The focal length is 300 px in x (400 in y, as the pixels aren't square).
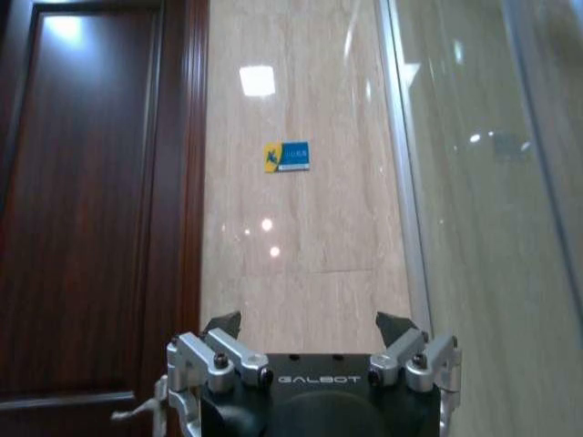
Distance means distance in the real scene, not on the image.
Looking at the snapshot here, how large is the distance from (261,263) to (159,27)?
71.8 cm

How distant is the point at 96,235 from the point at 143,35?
1.679 ft

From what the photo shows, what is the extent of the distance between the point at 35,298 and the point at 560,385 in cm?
110.4

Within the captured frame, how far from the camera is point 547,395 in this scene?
0.401m

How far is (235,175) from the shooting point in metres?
0.746

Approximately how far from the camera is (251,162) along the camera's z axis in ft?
2.476

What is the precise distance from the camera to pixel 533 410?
1.395 feet

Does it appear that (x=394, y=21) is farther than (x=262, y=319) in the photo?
Yes

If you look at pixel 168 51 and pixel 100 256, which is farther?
pixel 168 51

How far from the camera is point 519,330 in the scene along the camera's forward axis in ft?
1.496

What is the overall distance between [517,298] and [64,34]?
1.337 meters

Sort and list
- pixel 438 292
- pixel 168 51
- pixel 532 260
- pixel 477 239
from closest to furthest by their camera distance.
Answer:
1. pixel 532 260
2. pixel 477 239
3. pixel 438 292
4. pixel 168 51

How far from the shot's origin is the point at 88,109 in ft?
2.979

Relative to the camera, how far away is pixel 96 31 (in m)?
0.973

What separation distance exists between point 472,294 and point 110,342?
839mm

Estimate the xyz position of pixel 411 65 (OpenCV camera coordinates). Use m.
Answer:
(0.308, -0.318, 0.793)

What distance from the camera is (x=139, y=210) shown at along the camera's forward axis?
838mm

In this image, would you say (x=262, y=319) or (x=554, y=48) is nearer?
(x=554, y=48)

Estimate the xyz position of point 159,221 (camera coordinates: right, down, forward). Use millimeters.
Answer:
(-381, -4, 831)

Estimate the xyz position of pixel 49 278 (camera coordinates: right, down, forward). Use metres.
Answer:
(-0.664, 0.110, 0.794)

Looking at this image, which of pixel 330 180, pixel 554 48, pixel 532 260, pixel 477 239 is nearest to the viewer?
pixel 554 48

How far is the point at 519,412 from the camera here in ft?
1.475

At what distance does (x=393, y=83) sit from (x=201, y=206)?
566mm
